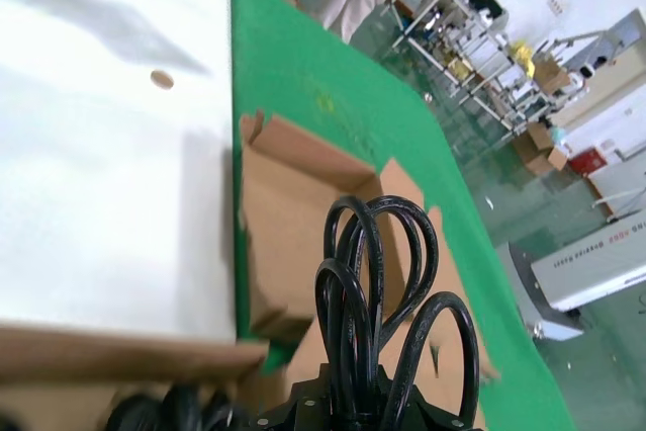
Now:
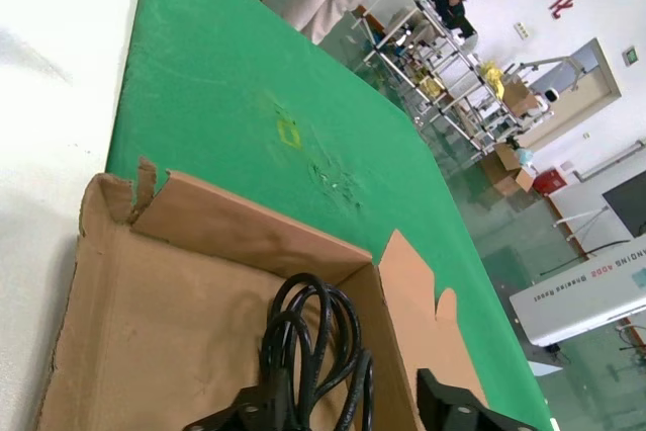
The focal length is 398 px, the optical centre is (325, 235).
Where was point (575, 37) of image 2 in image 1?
[614, 9]
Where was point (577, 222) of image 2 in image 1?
[619, 201]
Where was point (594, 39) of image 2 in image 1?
[636, 10]
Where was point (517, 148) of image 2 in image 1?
[549, 126]
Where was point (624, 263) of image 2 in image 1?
[640, 228]
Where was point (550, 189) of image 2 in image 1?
[589, 169]
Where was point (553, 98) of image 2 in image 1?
[588, 74]
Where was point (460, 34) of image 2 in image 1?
[488, 15]
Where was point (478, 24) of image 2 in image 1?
[510, 3]
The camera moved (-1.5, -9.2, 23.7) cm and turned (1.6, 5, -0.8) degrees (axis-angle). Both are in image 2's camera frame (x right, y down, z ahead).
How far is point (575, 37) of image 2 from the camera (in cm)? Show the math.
Match in image 1: (614, 9)
Lens distortion: small
Without the rotation = (614, 9) rotated by (-1.6, -5, 0.8) degrees = (563, 39)
Parallax in x = 563 - 575 = -12 px
Pixels from centre = 563 - 325 = 238 px
Depth = (focal length * move right - pixels from centre * move ahead) / parallax = (398 * (-1.5) - 238 * 23.7) / (-12) = (-597 - 5640.6) / (-12) = -6237.6 / (-12) = 519.8 cm
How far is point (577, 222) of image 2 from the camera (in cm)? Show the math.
Match in image 1: (619, 201)
Lens distortion: small
Without the rotation = (619, 201) rotated by (-1.6, -5, 0.8) degrees = (568, 217)
Parallax in x = 568 - 577 = -9 px, too small to triangulate
Depth by eye: about 601.0 cm
